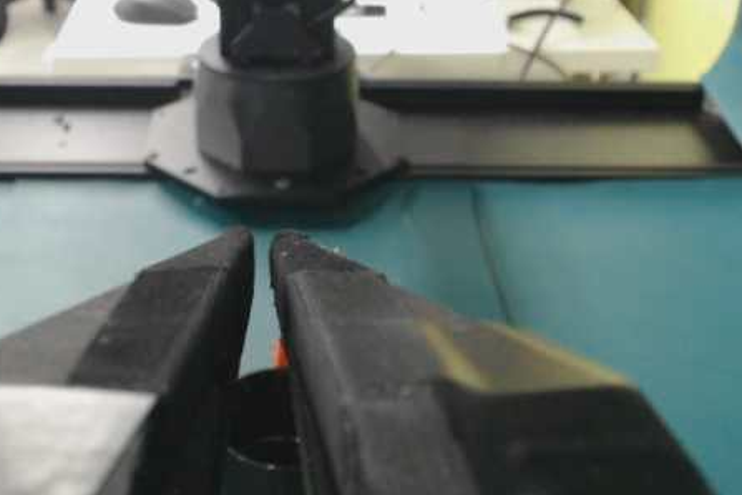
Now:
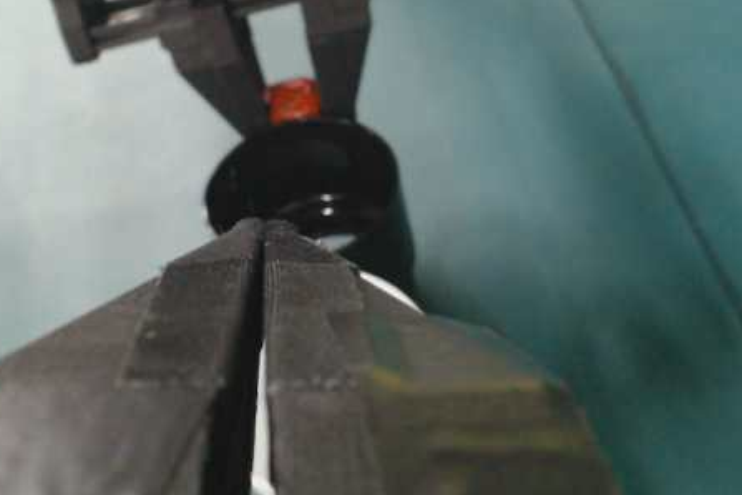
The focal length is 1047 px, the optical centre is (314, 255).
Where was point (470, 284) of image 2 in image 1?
out of view
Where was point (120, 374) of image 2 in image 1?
on the gripper
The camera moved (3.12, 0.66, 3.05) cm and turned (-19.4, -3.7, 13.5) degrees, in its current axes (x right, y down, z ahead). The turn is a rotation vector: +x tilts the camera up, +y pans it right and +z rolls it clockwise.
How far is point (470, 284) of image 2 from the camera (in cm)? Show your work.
Match in image 1: out of view, so can't triangulate
Depth by eye ~ 41.5 cm
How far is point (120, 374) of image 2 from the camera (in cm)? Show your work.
Match in image 1: it moves with the camera, so can't triangulate
Depth by eye ~ 7.1 cm
